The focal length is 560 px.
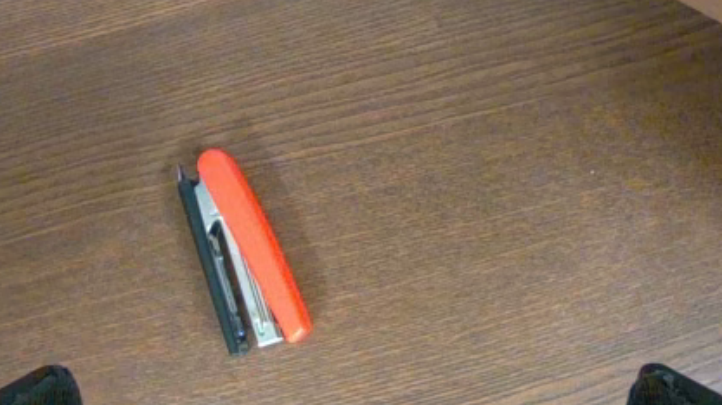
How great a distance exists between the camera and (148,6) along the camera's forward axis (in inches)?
12.83

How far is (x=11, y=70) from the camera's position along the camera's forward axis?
13.05 inches

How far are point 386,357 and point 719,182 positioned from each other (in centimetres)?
18.3

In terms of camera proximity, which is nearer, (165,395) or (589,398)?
(589,398)

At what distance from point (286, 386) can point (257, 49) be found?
0.182 metres

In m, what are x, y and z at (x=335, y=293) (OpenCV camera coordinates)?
(-0.013, 0.046, 0.288)

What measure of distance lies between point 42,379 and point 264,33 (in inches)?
10.16

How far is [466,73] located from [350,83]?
0.062 m

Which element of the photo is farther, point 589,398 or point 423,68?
point 423,68

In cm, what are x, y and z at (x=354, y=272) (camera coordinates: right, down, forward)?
(-0.4, 3.6, 28.8)

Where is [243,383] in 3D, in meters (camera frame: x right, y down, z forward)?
(-0.060, 0.092, 0.287)

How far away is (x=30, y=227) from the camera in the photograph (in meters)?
0.315

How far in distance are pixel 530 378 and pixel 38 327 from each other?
10.25 inches

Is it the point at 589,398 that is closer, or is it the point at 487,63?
the point at 589,398

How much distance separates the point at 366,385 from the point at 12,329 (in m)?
0.197

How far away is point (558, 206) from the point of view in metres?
0.280

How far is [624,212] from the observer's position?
0.903 ft

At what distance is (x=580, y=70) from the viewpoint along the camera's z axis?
28.8cm

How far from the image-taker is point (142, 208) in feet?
1.010

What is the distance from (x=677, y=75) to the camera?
0.281 metres

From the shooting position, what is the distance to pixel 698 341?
0.263 meters
